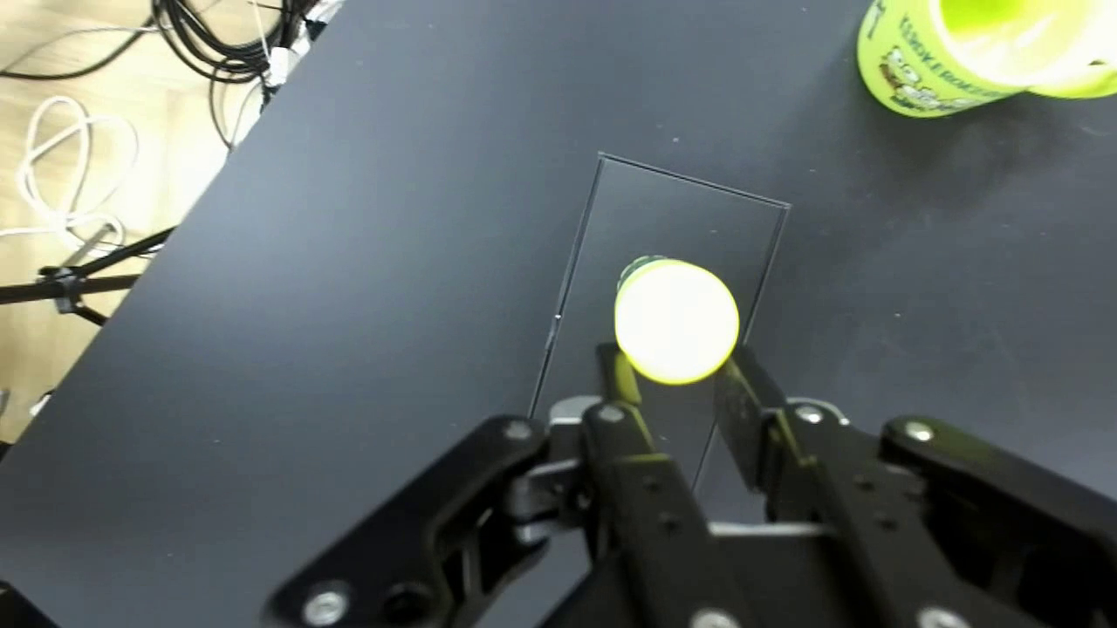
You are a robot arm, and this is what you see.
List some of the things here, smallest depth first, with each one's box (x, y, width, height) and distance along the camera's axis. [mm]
1. yellow green cup: [614, 256, 126, 130]; 162 mm
2. yellow green cup: [857, 0, 260, 118]; 310 mm
3. black tripod: [0, 228, 173, 97]; 821 mm
4. black cable: [151, 0, 163, 83]; 1184 mm

